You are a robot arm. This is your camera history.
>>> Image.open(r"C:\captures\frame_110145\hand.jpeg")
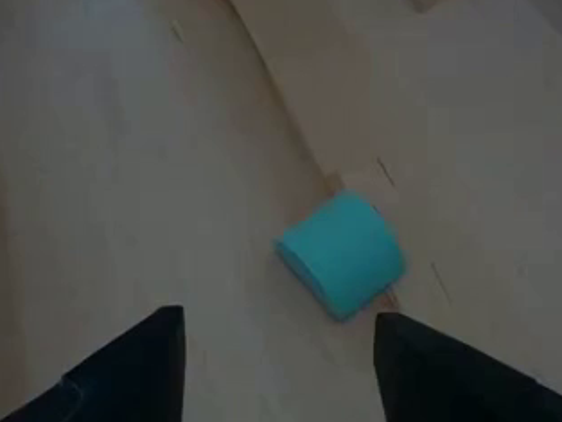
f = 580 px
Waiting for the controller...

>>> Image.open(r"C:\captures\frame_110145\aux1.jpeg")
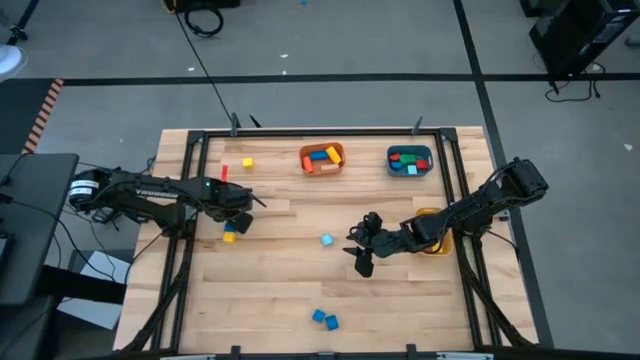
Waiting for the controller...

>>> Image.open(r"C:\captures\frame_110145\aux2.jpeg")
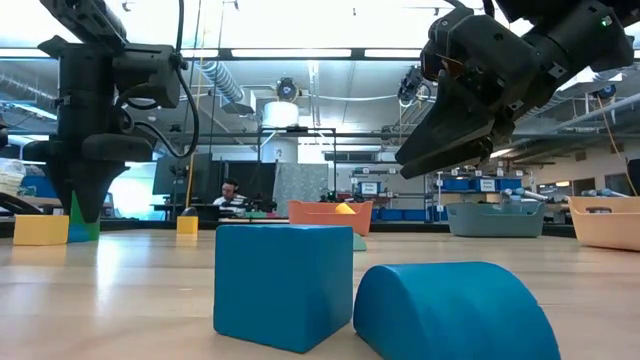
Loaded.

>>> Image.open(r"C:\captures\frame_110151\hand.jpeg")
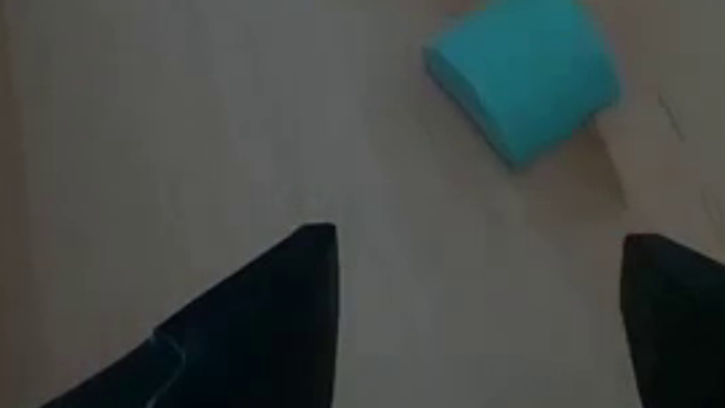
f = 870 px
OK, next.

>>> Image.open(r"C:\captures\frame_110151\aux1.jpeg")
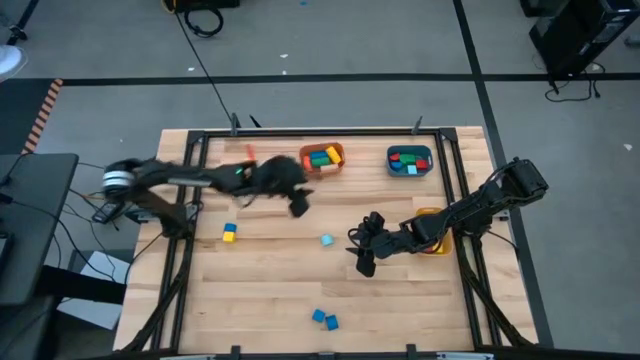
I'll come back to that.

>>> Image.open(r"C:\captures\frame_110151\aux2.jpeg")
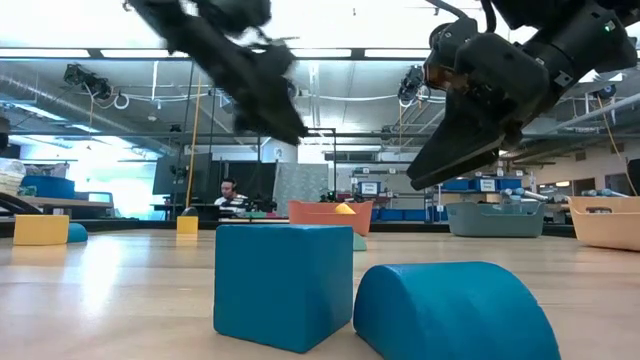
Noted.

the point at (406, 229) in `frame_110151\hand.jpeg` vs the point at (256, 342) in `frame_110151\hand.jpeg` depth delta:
11.0 cm.
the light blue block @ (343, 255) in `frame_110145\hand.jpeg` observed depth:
18.8 cm.
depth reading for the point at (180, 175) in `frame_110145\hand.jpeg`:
23.5 cm.
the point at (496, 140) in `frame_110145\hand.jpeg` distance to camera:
22.5 cm.
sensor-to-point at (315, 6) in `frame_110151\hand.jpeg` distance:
21.3 cm.
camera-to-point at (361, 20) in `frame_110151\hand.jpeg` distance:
20.9 cm.
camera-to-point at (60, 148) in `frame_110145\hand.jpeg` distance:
25.2 cm.
